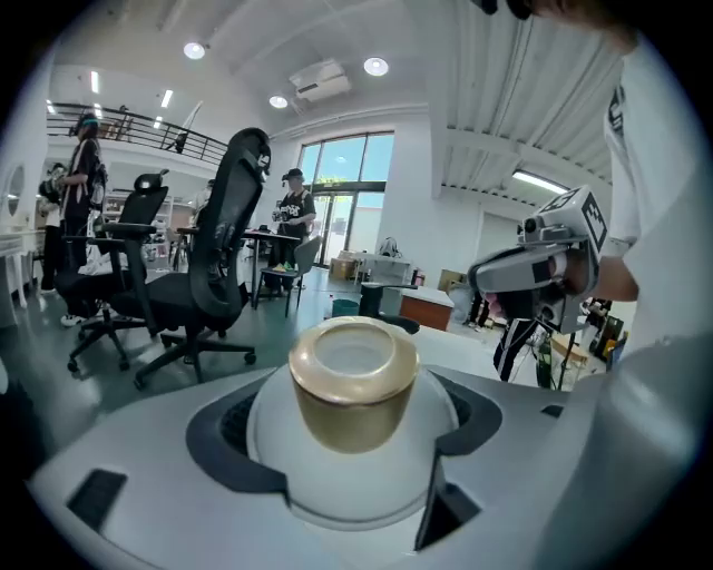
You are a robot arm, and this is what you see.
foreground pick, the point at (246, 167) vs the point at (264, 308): point at (246, 167)
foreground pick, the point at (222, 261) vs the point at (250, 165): point at (250, 165)
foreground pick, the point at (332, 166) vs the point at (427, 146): point at (427, 146)
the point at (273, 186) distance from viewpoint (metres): 4.52
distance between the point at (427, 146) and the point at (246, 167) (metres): 4.10
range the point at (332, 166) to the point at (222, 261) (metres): 4.80
